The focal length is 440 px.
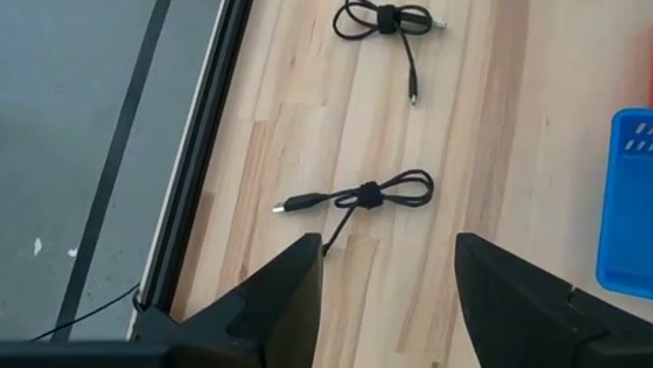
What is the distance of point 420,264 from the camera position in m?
0.347

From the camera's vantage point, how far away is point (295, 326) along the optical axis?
0.077 metres

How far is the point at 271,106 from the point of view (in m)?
0.430

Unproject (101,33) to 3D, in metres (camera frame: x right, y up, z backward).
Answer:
(-0.876, 0.588, -1.764)

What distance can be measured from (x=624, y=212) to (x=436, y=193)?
0.444 ft

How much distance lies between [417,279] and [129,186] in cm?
139.0

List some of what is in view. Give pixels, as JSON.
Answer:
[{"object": "black cable", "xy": [362, 196]}]

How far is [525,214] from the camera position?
1.076 feet

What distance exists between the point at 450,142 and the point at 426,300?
0.421ft

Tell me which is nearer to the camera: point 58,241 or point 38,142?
point 58,241

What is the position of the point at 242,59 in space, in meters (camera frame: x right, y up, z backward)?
(-0.085, 0.127, -0.456)

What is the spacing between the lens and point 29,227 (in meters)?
1.627

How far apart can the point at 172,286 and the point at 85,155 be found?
4.674 ft

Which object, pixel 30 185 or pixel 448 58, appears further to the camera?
pixel 30 185

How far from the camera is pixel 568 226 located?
0.315 meters

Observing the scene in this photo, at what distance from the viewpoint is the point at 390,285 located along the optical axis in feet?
1.153

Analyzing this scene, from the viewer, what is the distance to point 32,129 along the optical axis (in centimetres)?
175.2

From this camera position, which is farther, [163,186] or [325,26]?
[163,186]
